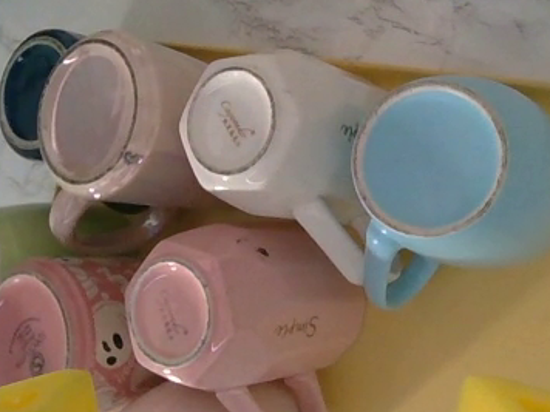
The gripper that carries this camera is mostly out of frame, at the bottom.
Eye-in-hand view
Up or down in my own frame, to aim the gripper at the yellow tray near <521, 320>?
down
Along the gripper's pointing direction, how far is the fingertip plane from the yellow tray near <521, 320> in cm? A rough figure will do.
around 16 cm
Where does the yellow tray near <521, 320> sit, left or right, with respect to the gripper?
right
